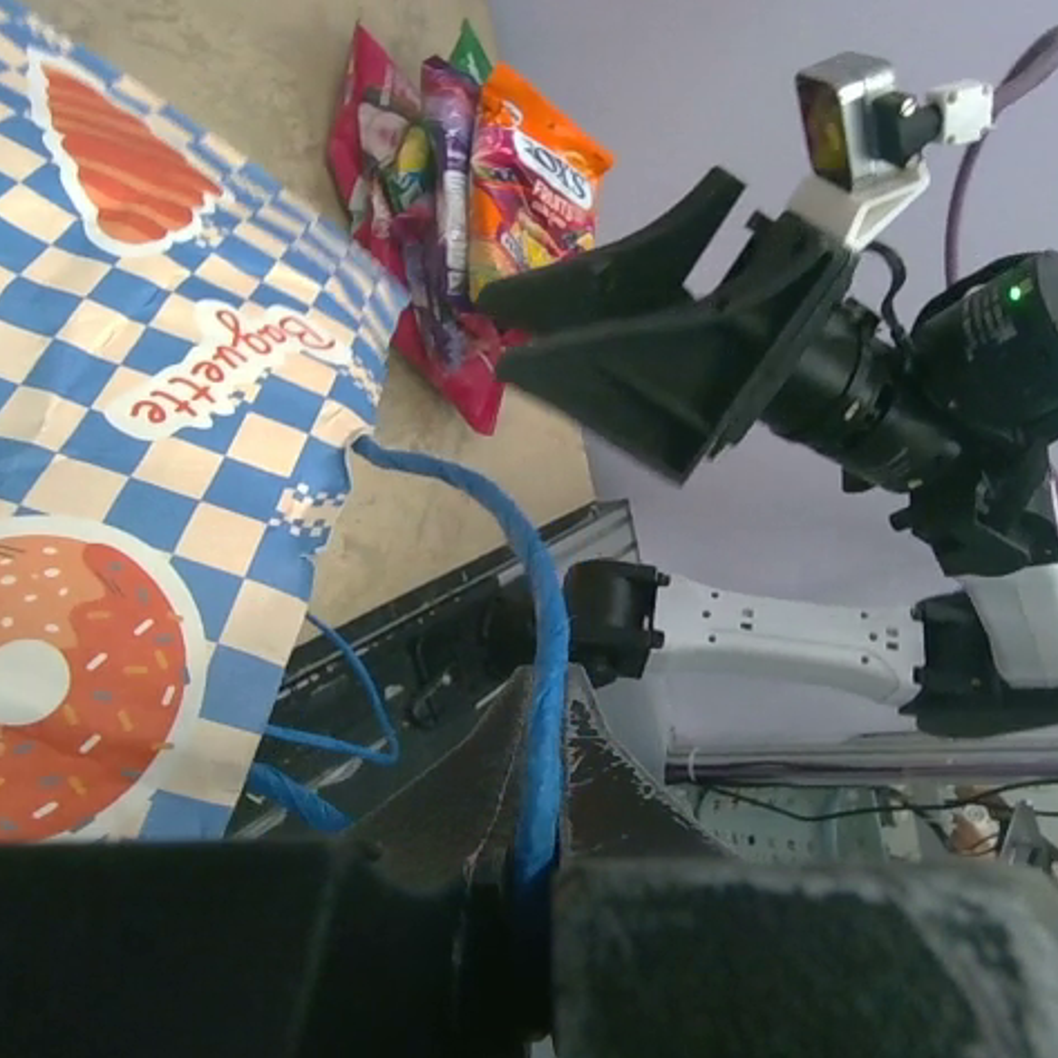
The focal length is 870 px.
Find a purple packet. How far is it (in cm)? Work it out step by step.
Position in the image: (448, 95)
Edge pixels: (448, 62), (465, 310)
Size in the image = √((465 − 448)² + (310 − 62)²) = 249 px
Real size ≈ 15.7 cm
Distance = focal length × real size / size in the image = 870 × 15.7 / 249 = 54.9 cm
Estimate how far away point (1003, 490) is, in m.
0.40
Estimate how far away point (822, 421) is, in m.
0.36
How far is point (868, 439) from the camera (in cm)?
37.6
